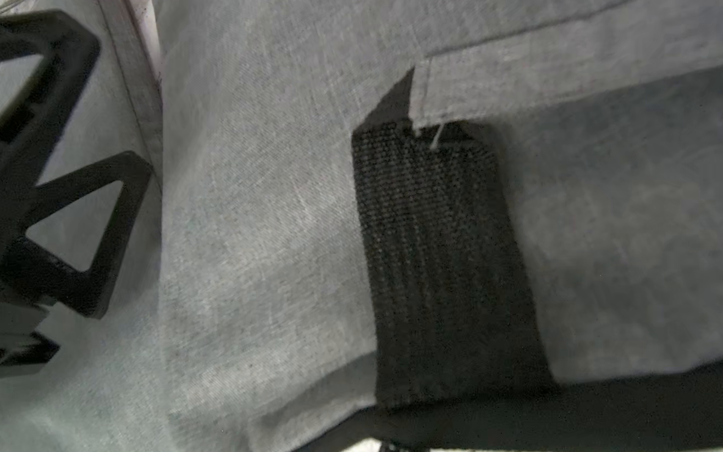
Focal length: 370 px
extra camera distance the spot at pixel 199,56 compared to the spot at pixel 435,125 ... 7.9 cm
distance the spot at pixel 249,226 to the spot at pixel 366,202 ... 5.2 cm
larger camera distance the spot at pixel 249,226 or the spot at pixel 72,396 ... The spot at pixel 72,396
sensor-to-spot at pixel 346,59 distance ... 11.2 cm
point-to-point distance the spot at pixel 375,213–the spot at pixel 435,125 ... 2.4 cm
sensor-to-spot at pixel 366,202 distance ... 9.3 cm
distance camera to the spot at pixel 375,213 ... 9.1 cm
